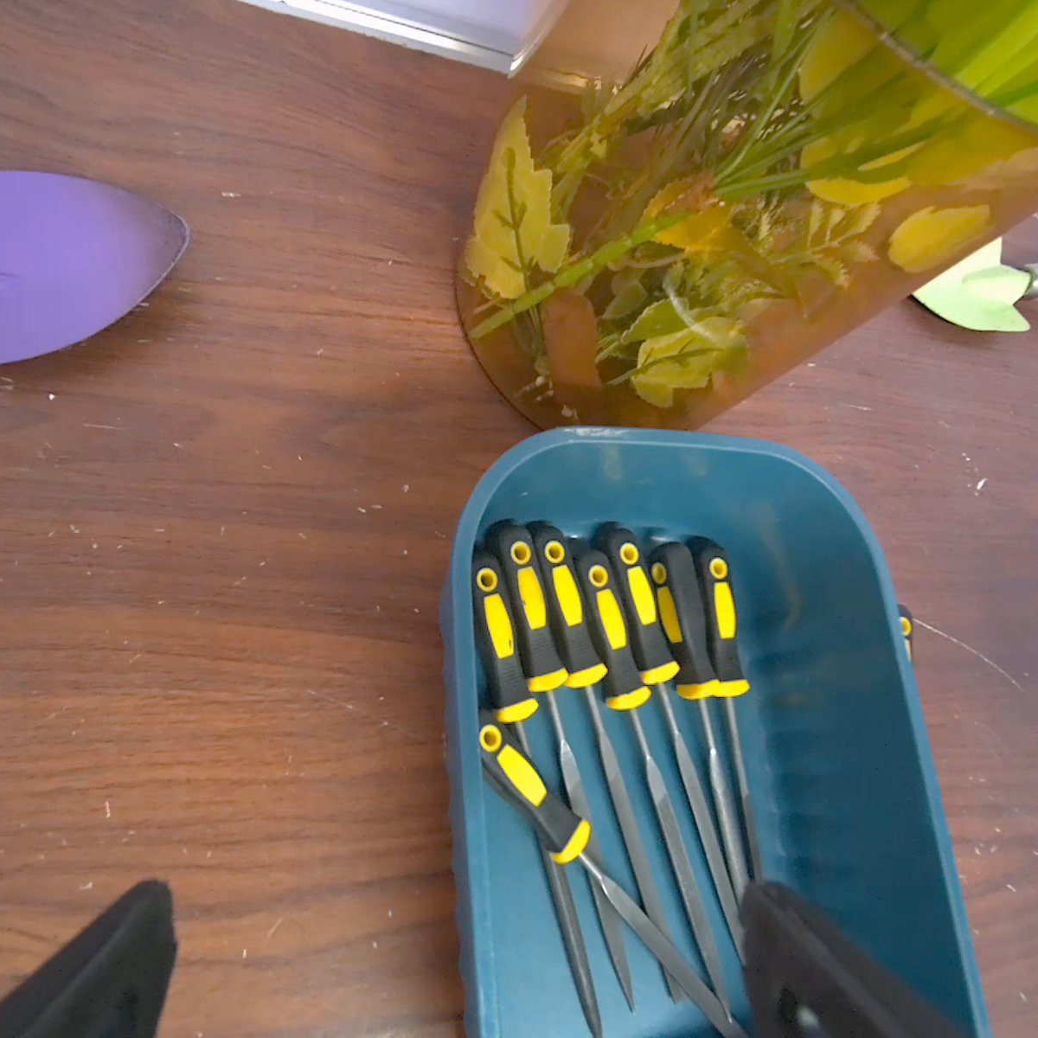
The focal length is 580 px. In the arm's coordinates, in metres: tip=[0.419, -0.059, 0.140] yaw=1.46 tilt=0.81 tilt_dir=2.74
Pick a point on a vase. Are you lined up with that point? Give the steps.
Vase: at (734, 192)
Where the gripper would land if it went straight down: (350, 813)
Offset right in the image ~ 0.085 m
Offset up in the image ~ 0.163 m
Image right, in the arm's axes = (cos(yaw), sin(yaw)) = (cos(1.46), sin(1.46)) = (0.111, 0.994)
Image up, in the arm's axes = (-sin(yaw), cos(yaw)) = (-0.994, 0.111)
Move = offset right * image right + offset up * image up = 0.085 * (0.111, 0.994) + 0.163 * (-0.994, 0.111) = (-0.153, 0.103) m
New position = tip + move = (0.419, -0.059) + (-0.153, 0.103) = (0.266, 0.044) m
Length of the move = sqrt((-0.153)**2 + 0.103**2) = 0.184 m
Lined up (within 0.02 m)? 0.184 >= 0.02, so no
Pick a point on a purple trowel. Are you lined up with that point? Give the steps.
Purple trowel: at (19, 261)
Where the gripper would land if it went straight down: (350, 813)
Offset right in the image ~ -0.133 m
Offset up in the image ~ 0.184 m
Image right, in the arm's axes = (cos(yaw), sin(yaw)) = (cos(1.46), sin(1.46)) = (0.111, 0.994)
Image up, in the arm's axes = (-sin(yaw), cos(yaw)) = (-0.994, 0.111)
Move = offset right * image right + offset up * image up = -0.133 * (0.111, 0.994) + 0.184 * (-0.994, 0.111) = (-0.198, -0.112) m
New position = tip + move = (0.419, -0.059) + (-0.198, -0.112) = (0.221, -0.171) m
Length of the move = sqrt((-0.198)**2 + (-0.112)**2) = 0.227 m
Lined up (within 0.02 m)? 0.227 >= 0.02, so no
